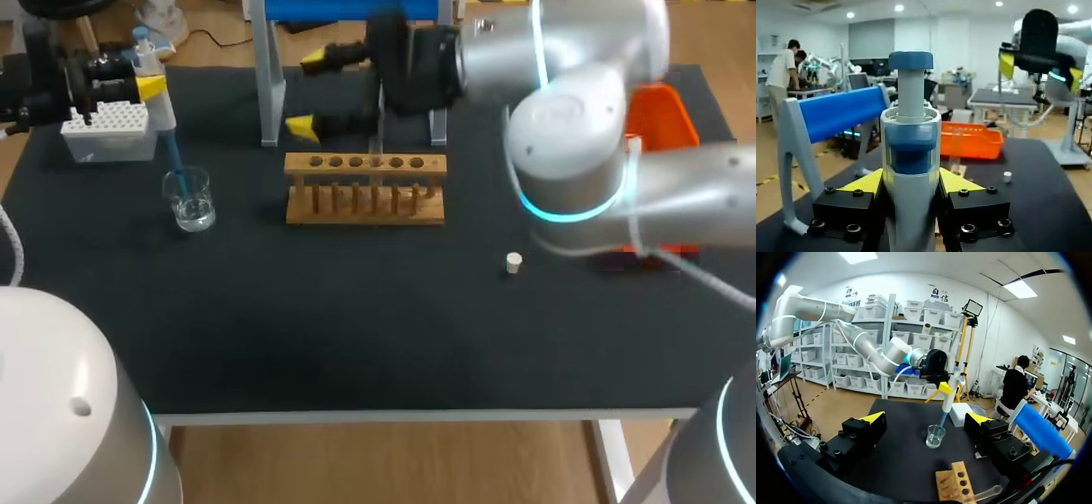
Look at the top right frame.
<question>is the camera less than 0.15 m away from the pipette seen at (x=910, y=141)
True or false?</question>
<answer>true</answer>
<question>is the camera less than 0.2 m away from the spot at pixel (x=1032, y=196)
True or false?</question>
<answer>false</answer>
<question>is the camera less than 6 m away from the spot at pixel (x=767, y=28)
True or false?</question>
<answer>true</answer>
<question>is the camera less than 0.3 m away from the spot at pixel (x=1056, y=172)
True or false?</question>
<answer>false</answer>
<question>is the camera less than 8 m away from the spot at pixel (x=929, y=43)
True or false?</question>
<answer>true</answer>
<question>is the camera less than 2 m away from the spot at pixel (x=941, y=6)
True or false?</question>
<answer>false</answer>
